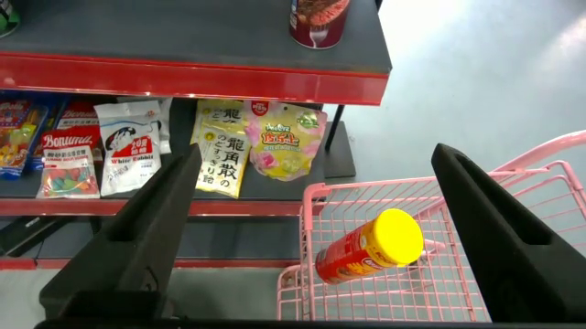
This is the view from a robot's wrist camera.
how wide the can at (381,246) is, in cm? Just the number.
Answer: 6.2
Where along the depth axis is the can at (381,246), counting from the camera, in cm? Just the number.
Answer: 36.1
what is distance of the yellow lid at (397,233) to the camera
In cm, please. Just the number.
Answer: 37.3
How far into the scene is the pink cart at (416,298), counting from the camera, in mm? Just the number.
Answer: 1116
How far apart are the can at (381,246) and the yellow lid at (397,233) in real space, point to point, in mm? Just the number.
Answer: 29
